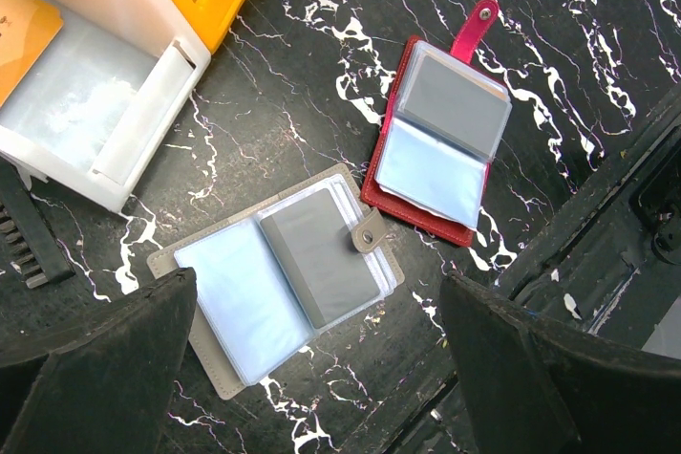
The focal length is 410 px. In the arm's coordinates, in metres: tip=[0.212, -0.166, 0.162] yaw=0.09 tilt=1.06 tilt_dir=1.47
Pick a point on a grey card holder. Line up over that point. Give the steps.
Grey card holder: pixel (264, 257)
Going straight down, the gripper lands at: (256, 283)
Offset right in the image ≈ 0.006 m
Offset up in the image ≈ 0.018 m
Image right, in the arm's axes = (cos(yaw), sin(yaw)) = (cos(0.09), sin(0.09)) = (0.996, 0.090)
Image up, in the arm's axes = (-sin(yaw), cos(yaw)) = (-0.090, 0.996)
Move = offset right × image right + offset up × image up = 0.006 × (0.996, 0.090) + 0.018 × (-0.090, 0.996) = (0.004, 0.018) m
New position = tip + move = (0.212, -0.166) + (0.004, 0.018) = (0.216, -0.148) m
Length of the move = √(0.004² + 0.018²) = 0.018 m
Lined up before the move (within 0.02 m)? 0.018 < 0.02, so yes
